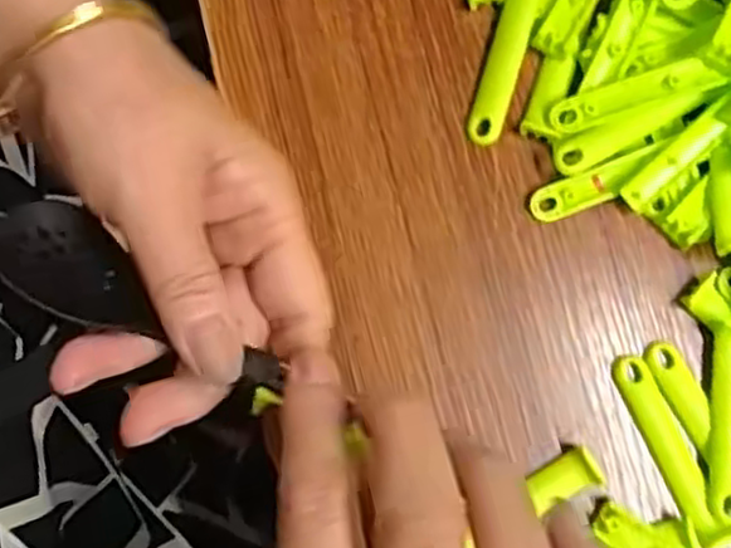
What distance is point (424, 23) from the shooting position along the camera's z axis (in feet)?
1.201

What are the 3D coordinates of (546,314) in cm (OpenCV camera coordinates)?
(7.4, 1.6, 35.9)

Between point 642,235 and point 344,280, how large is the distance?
0.126 metres

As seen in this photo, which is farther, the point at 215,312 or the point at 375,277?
the point at 375,277

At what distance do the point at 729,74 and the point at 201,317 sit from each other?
23.1cm

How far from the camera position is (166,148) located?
256 millimetres

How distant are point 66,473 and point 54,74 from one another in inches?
9.60

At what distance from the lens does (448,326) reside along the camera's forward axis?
35.3 centimetres

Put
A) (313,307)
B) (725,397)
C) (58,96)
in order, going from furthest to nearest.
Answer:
(725,397) > (313,307) > (58,96)

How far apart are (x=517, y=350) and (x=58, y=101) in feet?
0.665

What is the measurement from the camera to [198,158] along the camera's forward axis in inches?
10.31

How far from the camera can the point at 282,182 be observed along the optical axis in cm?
27.8

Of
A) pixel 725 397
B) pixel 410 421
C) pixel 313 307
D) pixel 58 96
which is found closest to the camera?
pixel 410 421

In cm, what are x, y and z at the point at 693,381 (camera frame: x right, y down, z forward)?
(13.0, 4.1, 34.8)

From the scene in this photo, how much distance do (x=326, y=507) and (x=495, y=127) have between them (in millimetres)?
187

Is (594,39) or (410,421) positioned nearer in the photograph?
(410,421)

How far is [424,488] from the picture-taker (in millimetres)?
220

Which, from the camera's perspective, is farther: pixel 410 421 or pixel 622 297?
pixel 622 297

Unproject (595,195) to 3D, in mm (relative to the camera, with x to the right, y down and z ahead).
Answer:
(95, -33, 355)

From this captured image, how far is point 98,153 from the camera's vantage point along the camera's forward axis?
0.826ft

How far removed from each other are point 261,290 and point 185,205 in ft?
0.133

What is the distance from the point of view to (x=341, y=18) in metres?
0.363

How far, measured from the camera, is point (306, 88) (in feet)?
1.167
